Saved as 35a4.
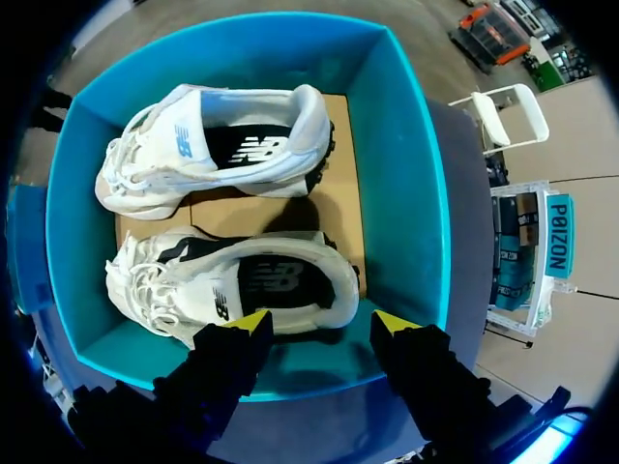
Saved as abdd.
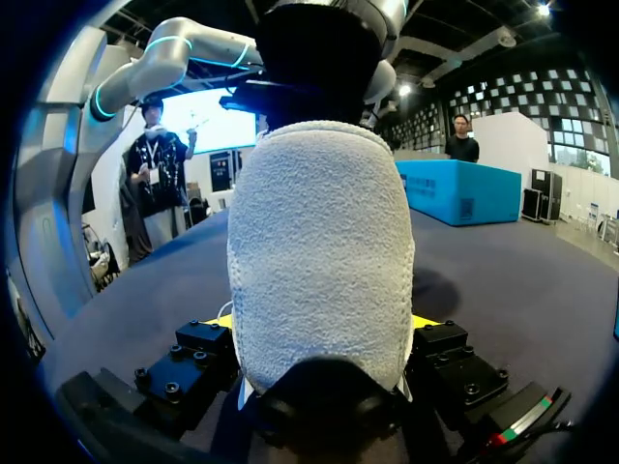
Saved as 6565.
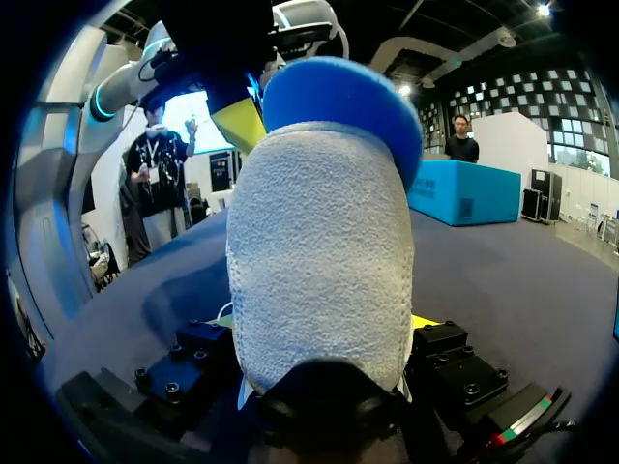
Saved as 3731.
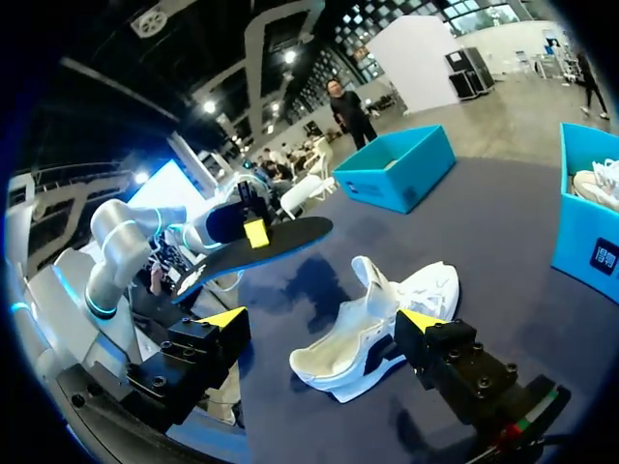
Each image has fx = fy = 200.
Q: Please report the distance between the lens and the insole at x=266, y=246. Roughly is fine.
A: approximately 9 inches
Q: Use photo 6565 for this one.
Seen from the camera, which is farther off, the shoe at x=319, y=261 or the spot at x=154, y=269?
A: the spot at x=154, y=269
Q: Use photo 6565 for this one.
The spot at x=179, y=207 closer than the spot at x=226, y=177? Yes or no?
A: yes
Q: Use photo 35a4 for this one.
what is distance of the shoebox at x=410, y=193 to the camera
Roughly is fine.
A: approximately 6 inches
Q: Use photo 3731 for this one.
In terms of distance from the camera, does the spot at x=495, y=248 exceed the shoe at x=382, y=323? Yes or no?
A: yes
